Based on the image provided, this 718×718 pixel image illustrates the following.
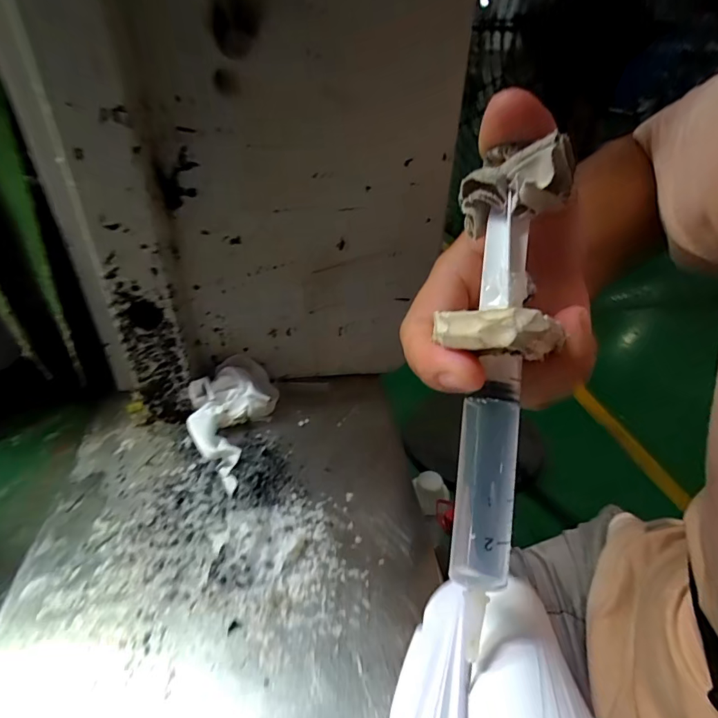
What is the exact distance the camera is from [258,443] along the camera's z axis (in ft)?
1.097

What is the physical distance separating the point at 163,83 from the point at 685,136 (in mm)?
316

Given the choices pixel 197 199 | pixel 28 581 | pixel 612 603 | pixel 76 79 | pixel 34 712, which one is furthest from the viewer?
pixel 612 603

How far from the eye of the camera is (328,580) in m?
0.250

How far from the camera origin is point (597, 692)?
0.321 meters

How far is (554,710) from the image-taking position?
0.118m

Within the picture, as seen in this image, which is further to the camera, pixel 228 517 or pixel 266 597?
pixel 228 517

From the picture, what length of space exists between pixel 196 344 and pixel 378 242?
0.548 feet

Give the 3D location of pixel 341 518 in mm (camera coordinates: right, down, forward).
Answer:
(-11, 102, 284)

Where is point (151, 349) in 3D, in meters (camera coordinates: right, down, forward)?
(-0.146, -0.007, 0.312)

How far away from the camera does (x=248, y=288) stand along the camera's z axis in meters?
0.340

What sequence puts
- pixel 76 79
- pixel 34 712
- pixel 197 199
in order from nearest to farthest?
pixel 34 712 → pixel 76 79 → pixel 197 199

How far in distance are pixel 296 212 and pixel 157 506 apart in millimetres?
218

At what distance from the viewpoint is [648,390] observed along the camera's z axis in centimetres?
52.5

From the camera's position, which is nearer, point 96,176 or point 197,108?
point 96,176

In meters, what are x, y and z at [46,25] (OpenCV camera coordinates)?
(-0.147, -0.157, 0.209)

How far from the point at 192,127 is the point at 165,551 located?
0.837 ft

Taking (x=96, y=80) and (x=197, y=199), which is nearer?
(x=96, y=80)

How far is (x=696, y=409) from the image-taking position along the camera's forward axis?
510 millimetres

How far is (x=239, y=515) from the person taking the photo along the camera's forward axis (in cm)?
26.6

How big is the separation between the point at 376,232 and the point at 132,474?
0.798 ft

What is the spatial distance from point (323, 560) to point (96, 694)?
0.121 m

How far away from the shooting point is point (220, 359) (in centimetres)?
37.2
